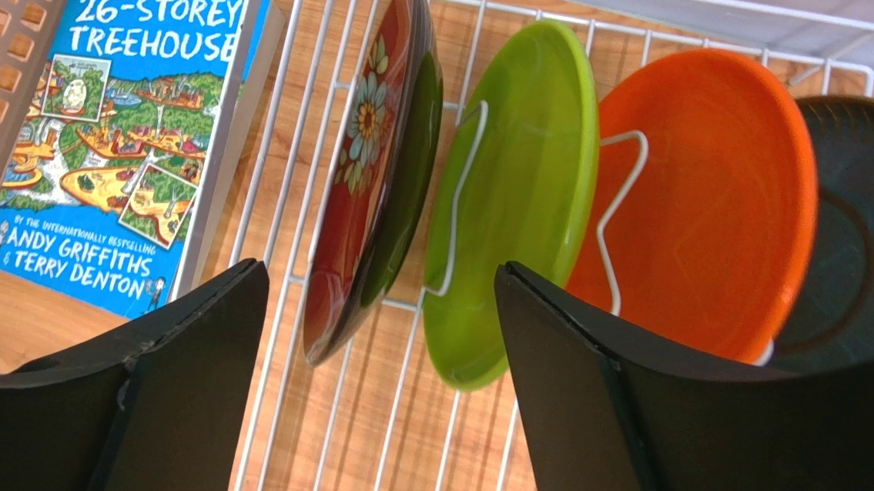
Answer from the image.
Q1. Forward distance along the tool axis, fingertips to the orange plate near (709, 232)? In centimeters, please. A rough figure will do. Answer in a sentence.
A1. I'd say 3cm.

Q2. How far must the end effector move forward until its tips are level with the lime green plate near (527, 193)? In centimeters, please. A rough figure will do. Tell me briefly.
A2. 3cm along the approach axis.

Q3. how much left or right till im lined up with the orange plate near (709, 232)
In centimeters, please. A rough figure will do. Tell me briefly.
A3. 13cm to the right.

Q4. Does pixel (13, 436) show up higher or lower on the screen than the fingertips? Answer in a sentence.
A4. Pixel (13, 436) is lower in the photo.

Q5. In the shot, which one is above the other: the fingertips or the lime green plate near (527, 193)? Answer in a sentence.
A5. The lime green plate near (527, 193) appears above the fingertips in the shot.

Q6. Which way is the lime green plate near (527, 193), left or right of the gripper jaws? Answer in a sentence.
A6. I'd say right.

